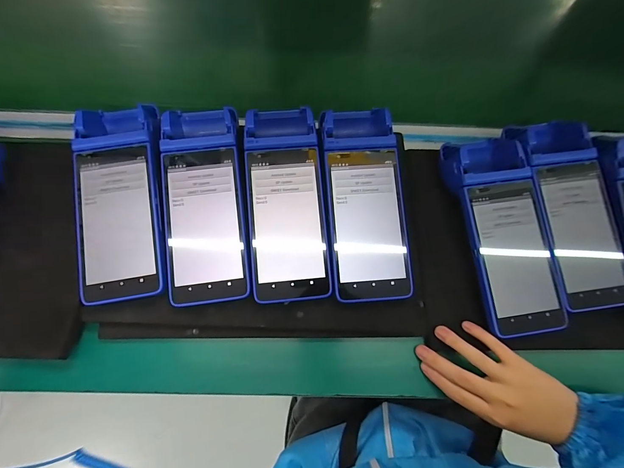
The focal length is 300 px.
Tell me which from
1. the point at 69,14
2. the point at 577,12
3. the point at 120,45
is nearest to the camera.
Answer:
the point at 69,14

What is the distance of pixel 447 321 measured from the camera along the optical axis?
0.321m

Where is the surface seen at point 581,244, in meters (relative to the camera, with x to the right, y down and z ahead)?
(0.336, 0.013, 0.371)

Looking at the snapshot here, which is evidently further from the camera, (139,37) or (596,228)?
(139,37)

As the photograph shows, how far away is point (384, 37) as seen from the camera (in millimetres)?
1335

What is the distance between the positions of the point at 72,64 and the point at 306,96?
62.1cm

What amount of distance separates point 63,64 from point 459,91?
1224 millimetres

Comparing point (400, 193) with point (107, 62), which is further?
point (107, 62)

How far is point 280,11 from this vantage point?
2.668 feet

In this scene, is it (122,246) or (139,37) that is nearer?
(122,246)

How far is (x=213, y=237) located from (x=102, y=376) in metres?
0.176

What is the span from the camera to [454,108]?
1.135 metres

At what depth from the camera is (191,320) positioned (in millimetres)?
312

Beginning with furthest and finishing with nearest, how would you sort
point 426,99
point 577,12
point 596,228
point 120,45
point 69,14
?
point 426,99 → point 577,12 → point 120,45 → point 69,14 → point 596,228

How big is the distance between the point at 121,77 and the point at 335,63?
2.003 feet

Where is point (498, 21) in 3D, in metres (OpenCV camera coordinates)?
(0.557, -0.634, 0.887)

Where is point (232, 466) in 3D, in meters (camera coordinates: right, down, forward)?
(-0.185, 0.542, 0.694)

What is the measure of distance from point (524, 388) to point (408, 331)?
117mm

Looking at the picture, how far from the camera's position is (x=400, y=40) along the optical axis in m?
1.282

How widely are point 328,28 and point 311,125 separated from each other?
26.55 inches

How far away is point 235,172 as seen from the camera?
1.045 feet

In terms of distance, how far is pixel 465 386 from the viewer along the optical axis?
0.953 ft

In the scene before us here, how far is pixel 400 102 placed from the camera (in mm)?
1400
